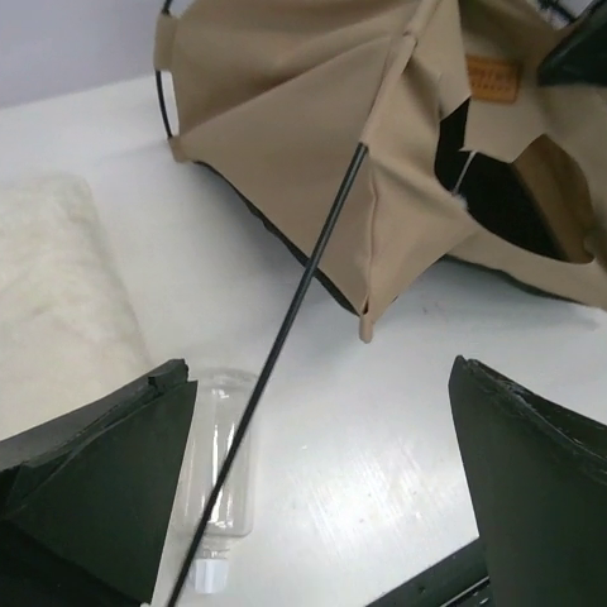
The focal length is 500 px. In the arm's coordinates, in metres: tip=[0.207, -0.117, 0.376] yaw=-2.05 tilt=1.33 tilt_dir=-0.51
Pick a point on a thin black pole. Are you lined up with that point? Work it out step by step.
Thin black pole: at (359, 154)
Where the gripper would land if lowered straight down: (278, 490)
Offset right in the image ≈ 0.032 m
Offset up in the image ≈ 0.163 m
Image right, in the arm's axes = (cos(yaw), sin(yaw)) = (cos(-2.05), sin(-2.05)) = (-0.461, -0.887)
Image up, in the arm's axes = (-sin(yaw), cos(yaw)) = (0.887, -0.461)
Move = offset right * image right + offset up * image up = 0.032 * (-0.461, -0.887) + 0.163 * (0.887, -0.461) = (0.130, -0.104) m
Goal = tip + move = (0.207, -0.117) + (0.130, -0.104) = (0.337, -0.221) m
Length of the move = sqrt(0.130^2 + (-0.104)^2) = 0.166 m
Lined up (within 0.02 m)? 0.166 >= 0.02, so no
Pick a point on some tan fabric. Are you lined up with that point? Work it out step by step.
Tan fabric: at (283, 82)
Where the gripper would land if lowered straight down: (278, 490)
Offset right in the image ≈ -0.015 m
Offset up in the image ≈ 0.261 m
Image right, in the arm's axes = (cos(yaw), sin(yaw)) = (cos(-2.05), sin(-2.05)) = (-0.461, -0.887)
Image up, in the arm's axes = (-sin(yaw), cos(yaw)) = (0.887, -0.461)
Move = offset right * image right + offset up * image up = -0.015 * (-0.461, -0.887) + 0.261 * (0.887, -0.461) = (0.238, -0.107) m
Goal = tip + move = (0.207, -0.117) + (0.238, -0.107) = (0.445, -0.224) m
Length of the move = sqrt(0.238^2 + (-0.107)^2) = 0.261 m
Lined up (within 0.02 m)? 0.261 >= 0.02, so no
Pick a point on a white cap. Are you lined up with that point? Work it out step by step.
White cap: at (211, 572)
Where the gripper would land if lowered straight down: (278, 490)
Offset right in the image ≈ -0.053 m
Offset up in the image ≈ -0.068 m
Image right, in the arm's axes = (cos(yaw), sin(yaw)) = (cos(-2.05), sin(-2.05)) = (-0.461, -0.887)
Image up, in the arm's axes = (-sin(yaw), cos(yaw)) = (0.887, -0.461)
Move = offset right * image right + offset up * image up = -0.053 * (-0.461, -0.887) + (-0.068) * (0.887, -0.461) = (-0.036, 0.078) m
Goal = tip + move = (0.207, -0.117) + (-0.036, 0.078) = (0.171, -0.039) m
Length of the move = sqrt((-0.036)^2 + 0.078^2) = 0.086 m
Lined up (within 0.02 m)? 0.086 >= 0.02, so no
